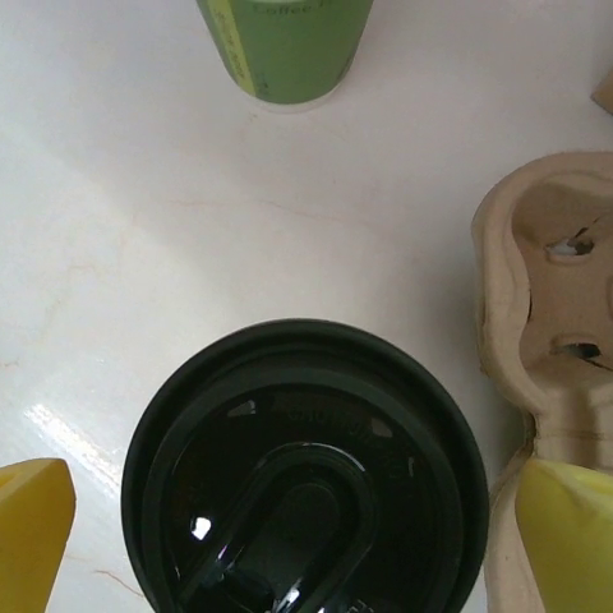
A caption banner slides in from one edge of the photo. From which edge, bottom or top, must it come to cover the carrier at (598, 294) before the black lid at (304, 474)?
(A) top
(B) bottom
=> (A) top
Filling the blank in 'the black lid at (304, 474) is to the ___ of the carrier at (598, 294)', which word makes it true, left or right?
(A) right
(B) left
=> (B) left
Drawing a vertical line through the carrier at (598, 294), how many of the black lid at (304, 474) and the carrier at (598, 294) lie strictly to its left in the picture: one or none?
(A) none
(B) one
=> (B) one
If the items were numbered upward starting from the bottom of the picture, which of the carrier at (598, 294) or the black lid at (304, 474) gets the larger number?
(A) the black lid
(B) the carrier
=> (B) the carrier
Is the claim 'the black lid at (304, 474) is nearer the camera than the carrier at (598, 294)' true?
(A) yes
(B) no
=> (A) yes
